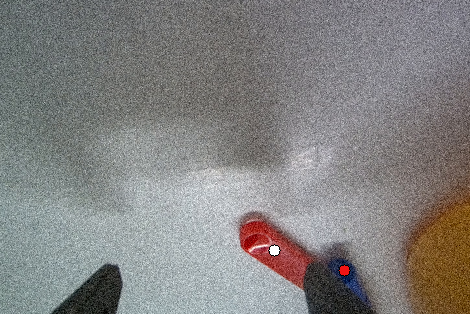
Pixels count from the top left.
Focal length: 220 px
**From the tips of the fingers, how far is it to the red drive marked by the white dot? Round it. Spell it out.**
four centimetres

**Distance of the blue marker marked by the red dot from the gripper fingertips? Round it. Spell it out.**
seven centimetres

